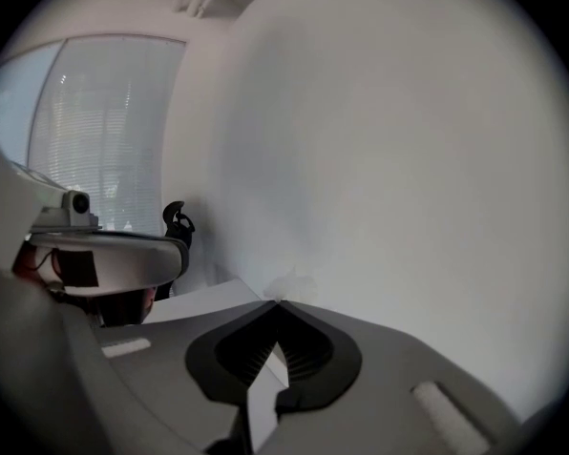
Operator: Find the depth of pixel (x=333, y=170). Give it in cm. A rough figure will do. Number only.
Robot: 25
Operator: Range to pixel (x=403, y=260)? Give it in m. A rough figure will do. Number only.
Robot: 0.18
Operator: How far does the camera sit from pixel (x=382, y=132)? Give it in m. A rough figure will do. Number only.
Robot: 0.18
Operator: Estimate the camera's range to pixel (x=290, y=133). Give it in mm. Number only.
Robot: 311
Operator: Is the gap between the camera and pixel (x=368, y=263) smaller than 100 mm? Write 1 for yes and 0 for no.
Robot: 0
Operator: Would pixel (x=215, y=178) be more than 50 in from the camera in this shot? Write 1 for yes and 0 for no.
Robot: 0
